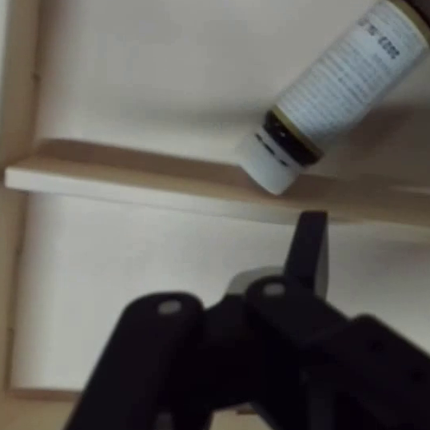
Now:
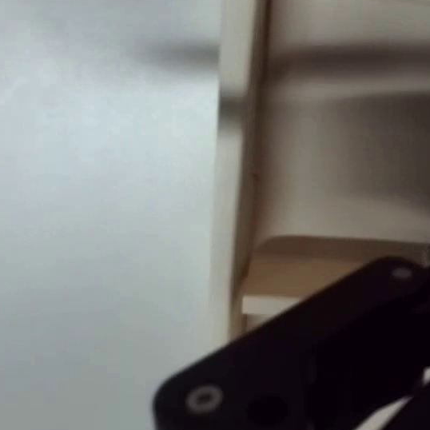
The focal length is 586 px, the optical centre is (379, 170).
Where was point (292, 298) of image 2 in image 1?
[61, 178]
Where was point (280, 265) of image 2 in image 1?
[53, 164]
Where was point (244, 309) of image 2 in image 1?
[8, 182]
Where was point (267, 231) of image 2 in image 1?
[46, 131]
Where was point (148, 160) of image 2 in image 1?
out of view
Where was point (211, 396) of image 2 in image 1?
on the gripper
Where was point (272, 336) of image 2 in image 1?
on the gripper
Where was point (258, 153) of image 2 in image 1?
[39, 58]
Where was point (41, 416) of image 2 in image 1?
out of view
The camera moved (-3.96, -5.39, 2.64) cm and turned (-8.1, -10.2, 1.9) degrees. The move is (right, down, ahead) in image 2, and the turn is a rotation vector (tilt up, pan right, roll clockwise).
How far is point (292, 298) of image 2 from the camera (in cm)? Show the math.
Match in image 1: (61, 178)
Lens distortion: small
Without the rotation = (61, 178) rotated by (8.1, 10.2, -1.9) degrees = (183, 105)
Parallax in y = 105 - 298 = -193 px
Pixels from centre = 105 - 170 = -65 px
Depth = (focal length * move down - pixels from centre * move ahead) / parallax = (586 * (-5.39) - (-65) * 2.64) / (-193) = (-3158.54 - (-171.6)) / (-193) = -2986.94 / (-193) = 15.5 cm
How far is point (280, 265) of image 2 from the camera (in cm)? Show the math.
Match in image 1: (53, 164)
Lens distortion: small
Without the rotation = (53, 164) rotated by (8.1, 10.2, -1.9) degrees = (175, 92)
Parallax in y = 92 - 265 = -173 px
Pixels from centre = 92 - 170 = -78 px
Depth = (focal length * move down - pixels from centre * move ahead) / parallax = (586 * (-5.39) - (-78) * 2.64) / (-173) = (-3158.54 - (-205.92)) / (-173) = -2952.62 / (-173) = 17.1 cm
